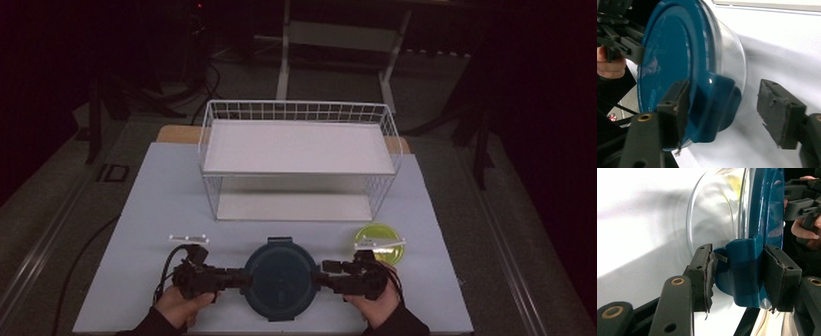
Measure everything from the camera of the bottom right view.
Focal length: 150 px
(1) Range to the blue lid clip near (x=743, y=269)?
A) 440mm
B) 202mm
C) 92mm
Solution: C
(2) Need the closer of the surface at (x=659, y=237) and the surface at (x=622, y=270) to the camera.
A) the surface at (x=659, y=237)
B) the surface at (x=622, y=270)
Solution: B
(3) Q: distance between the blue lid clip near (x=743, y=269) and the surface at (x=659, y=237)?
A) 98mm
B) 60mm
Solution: A
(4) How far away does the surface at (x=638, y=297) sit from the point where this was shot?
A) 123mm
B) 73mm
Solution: A
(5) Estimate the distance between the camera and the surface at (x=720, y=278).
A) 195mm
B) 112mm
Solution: B
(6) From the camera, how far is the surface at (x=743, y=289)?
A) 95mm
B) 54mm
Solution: A
